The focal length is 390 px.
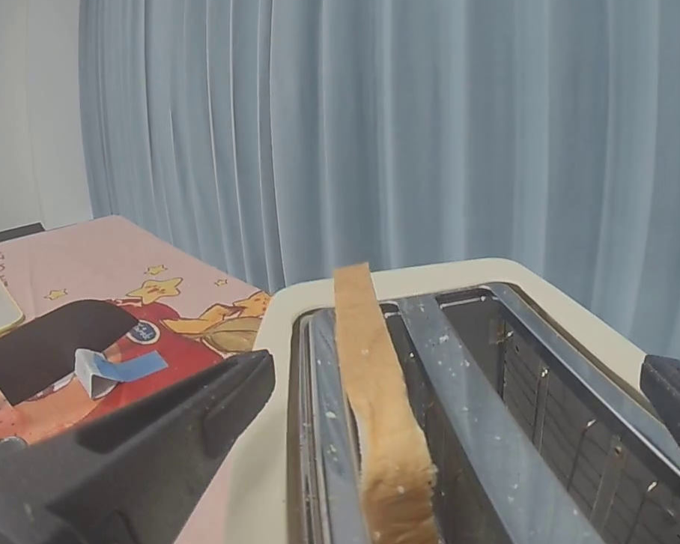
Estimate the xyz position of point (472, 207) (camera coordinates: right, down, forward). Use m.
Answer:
(0.284, -0.134, 0.808)

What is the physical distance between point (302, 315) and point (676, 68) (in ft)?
2.323

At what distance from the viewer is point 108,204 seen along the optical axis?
2955mm

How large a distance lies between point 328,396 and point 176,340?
378 millimetres

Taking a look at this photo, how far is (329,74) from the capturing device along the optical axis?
3.139 feet

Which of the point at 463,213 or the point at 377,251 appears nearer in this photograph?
the point at 463,213

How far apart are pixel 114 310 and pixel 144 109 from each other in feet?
6.495

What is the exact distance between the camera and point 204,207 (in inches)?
68.35

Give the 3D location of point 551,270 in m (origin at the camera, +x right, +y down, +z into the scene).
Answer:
(0.430, 0.012, 0.734)

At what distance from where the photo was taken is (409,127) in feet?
2.803

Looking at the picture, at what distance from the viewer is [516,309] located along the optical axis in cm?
15.0

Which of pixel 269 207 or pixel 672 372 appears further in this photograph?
pixel 269 207

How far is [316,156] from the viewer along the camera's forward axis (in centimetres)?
113.2

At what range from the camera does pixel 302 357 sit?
14.5 cm

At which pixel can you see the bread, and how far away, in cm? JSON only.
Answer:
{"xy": [391, 447], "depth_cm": 7.1}

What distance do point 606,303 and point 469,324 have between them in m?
0.717

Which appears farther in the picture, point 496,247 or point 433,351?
point 496,247

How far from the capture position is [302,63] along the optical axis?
40.49 inches
